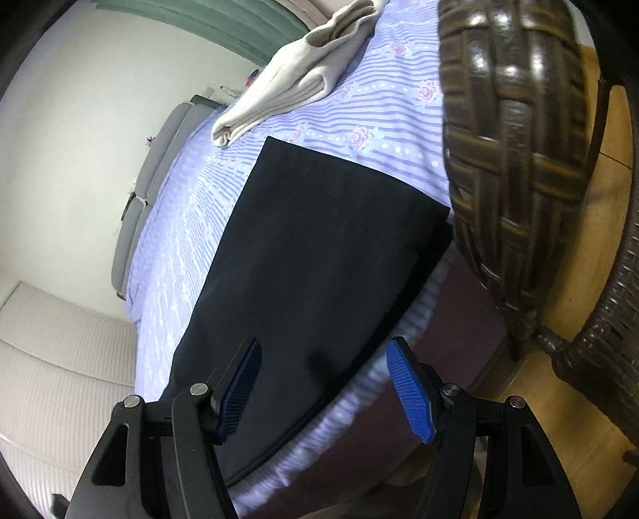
how far is it the surface at (180, 151) to the surface at (302, 309)
I need it in feet. No need to be exact. Return JSON.
Answer:
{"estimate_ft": 6}
distance camera the surface at (182, 101)
I need it in feet. No need to be exact. Return JSON.
Answer:
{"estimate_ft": 5}
What's the depth to the surface at (180, 151) (feet)? No need to be exact. Return JSON.
Answer:
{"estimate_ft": 5}
Along the camera's depth axis, how much farther is the surface at (127, 251) than the surface at (302, 309) (feet)? No need to be exact. Return JSON.
Answer:
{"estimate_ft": 5}
Please compute the straight-line distance between the surface at (182, 101) and the surface at (277, 115). I need it in feet. No need to be exact. Return JSON.
Answer:
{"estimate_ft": 7}
What's the depth to the surface at (277, 115) (feet)? No need to be exact. Return JSON.
Answer:
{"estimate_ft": 1}
Camera distance of the surface at (147, 137) (feet)? No need to be exact. Return JSON.
Answer:
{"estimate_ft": 5}
I need to know if the surface at (308, 105) is closer than 1 ft to the camera. Return JSON.
Answer:
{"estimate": true}
